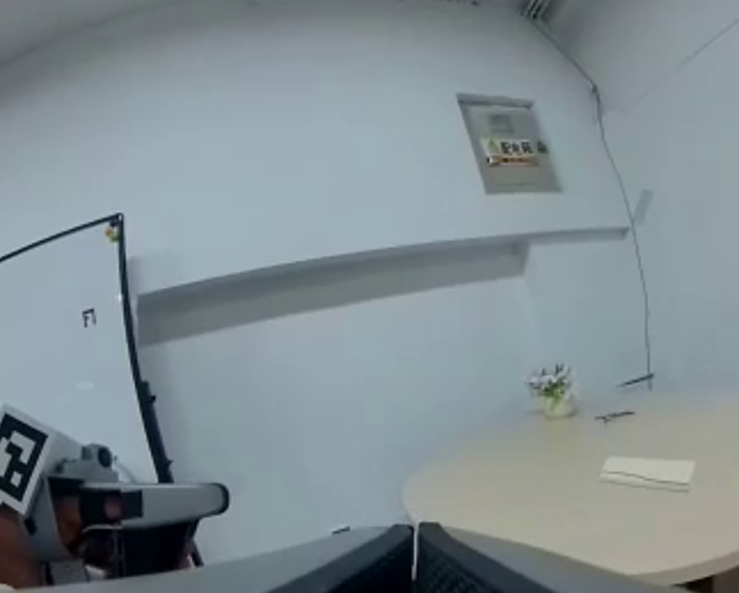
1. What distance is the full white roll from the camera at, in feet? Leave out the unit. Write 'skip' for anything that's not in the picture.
skip
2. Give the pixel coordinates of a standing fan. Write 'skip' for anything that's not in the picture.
skip
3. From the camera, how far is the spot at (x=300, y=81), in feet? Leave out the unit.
5.0
